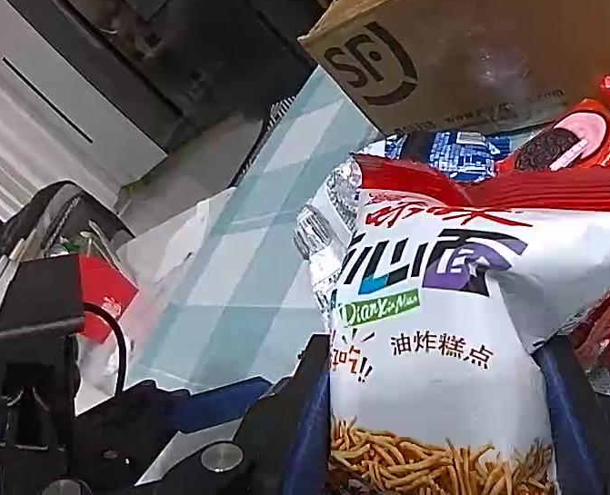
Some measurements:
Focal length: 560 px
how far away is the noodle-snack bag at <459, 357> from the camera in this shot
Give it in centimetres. About 9.7 centimetres.
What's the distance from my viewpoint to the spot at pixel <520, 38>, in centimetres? Approximately 24.3 centimetres.
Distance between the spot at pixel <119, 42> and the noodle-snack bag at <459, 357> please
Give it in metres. About 2.991 metres.
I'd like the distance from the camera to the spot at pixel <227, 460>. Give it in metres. 0.081 metres from the camera.
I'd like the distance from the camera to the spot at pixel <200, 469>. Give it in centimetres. 7.9 centimetres from the camera.
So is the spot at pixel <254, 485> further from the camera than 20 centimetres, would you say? no
